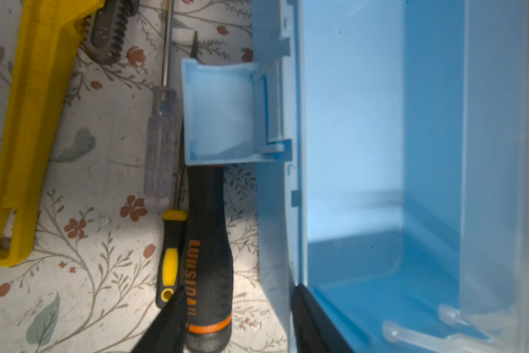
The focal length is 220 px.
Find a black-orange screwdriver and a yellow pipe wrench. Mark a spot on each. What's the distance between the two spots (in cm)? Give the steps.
Black-orange screwdriver: at (207, 265), depth ≈ 12.8 cm
Yellow pipe wrench: at (32, 133), depth ≈ 11.9 cm
Difference across the image ≈ 12.0 cm
Depth difference = 12.8 - 11.9 = 0.9 cm
Straight-line distance = √(difference across the image² + depth difference²) = √(12.0² + 0.9²) = 12.0 cm
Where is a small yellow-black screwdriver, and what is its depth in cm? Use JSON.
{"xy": [169, 265], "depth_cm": 13.8}
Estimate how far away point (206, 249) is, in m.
0.130
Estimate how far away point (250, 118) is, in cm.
11.6
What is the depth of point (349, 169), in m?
0.174
